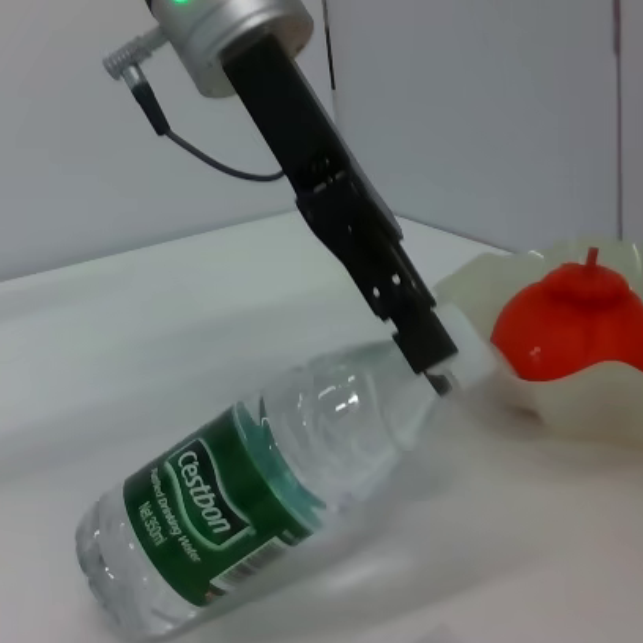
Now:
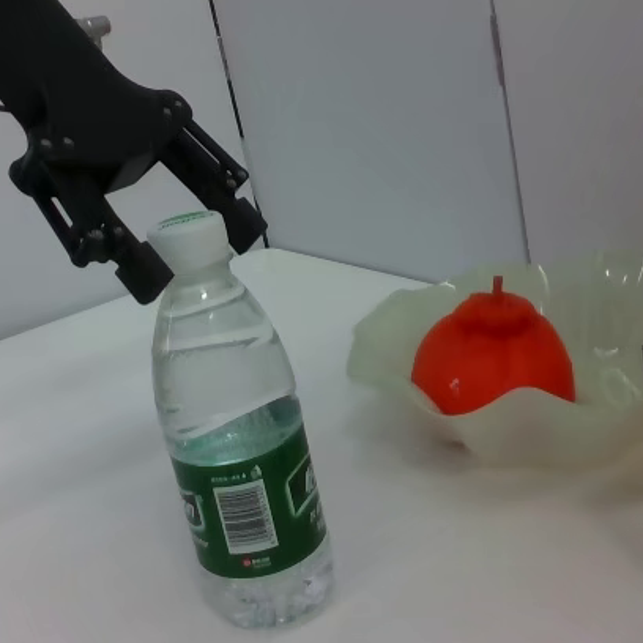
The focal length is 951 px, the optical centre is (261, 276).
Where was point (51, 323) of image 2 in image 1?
[125, 252]
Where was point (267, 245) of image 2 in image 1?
hidden
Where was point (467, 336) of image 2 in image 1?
[554, 305]
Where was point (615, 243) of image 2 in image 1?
out of view
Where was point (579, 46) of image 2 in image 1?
out of view
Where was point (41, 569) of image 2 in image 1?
[108, 484]
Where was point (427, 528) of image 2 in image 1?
[495, 490]
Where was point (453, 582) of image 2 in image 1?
[518, 545]
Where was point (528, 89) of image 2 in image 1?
out of view
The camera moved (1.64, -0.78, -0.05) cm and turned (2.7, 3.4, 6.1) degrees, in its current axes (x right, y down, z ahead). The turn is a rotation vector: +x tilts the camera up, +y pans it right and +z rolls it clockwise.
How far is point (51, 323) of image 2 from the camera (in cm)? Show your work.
Same point in image 1: (125, 252)
Lens distortion: small
Without the rotation = (125, 252) rotated by (-2.7, -3.4, -6.1) degrees = (67, 315)
Parallax in x = 67 − 51 = 16 px
Pixels from centre = 67 − 261 = -194 px
Depth = (focal length × move right − pixels from centre × move ahead) / parallax = (951 × 1.64 − (-194) × (-0.05)) / 16 = (1559.64 − 9.7) / 16 = 1549.94 / 16 = 96.9 cm
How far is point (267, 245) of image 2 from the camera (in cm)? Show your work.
Same point in image 1: hidden, so can't triangulate
Depth ≈ 105.7 cm
